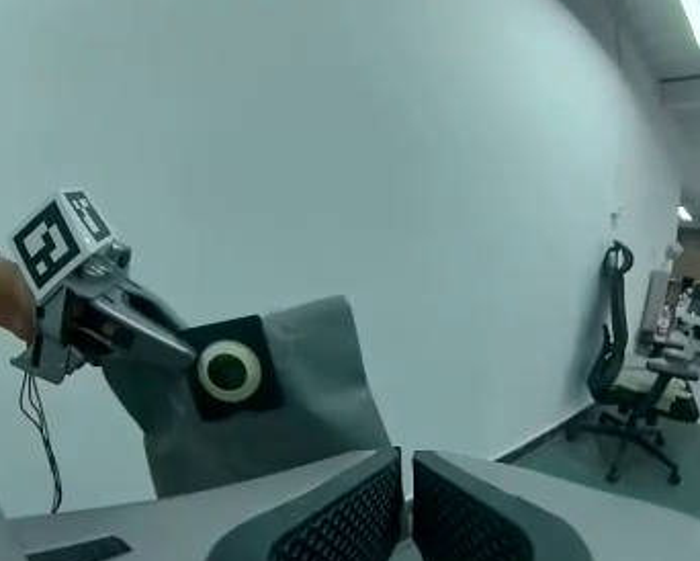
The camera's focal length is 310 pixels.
How much distance separates the camera from the point at (653, 160)? -> 146.5 centimetres
Distance of the point at (580, 269) relative to the point at (639, 48)? -> 173.3 centimetres
Determine whether the point at (639, 48) is positioned at a distance of less than 80 centimetres from the camera. -> no
How much extra depth does the point at (631, 173) have over the point at (502, 299)? -> 32.1 centimetres
Say the depth of the point at (567, 471). -> 111.2 centimetres
